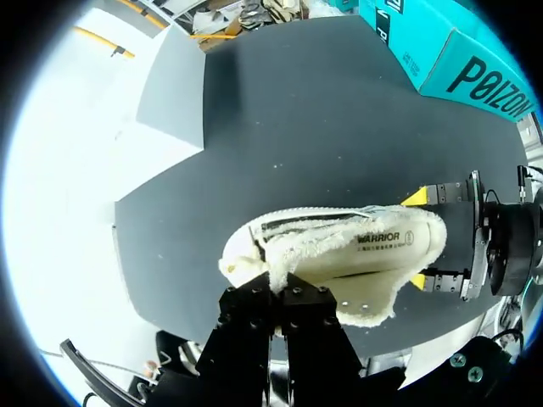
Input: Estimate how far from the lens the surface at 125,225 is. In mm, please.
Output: 354 mm
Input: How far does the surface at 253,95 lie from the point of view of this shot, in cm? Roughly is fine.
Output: 25 cm
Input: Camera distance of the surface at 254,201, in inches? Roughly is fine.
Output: 10 in
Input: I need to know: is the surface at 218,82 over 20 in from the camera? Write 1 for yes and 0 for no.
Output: 0
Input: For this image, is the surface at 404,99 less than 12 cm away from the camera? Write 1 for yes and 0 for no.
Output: 0
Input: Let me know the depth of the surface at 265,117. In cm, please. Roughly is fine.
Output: 24 cm
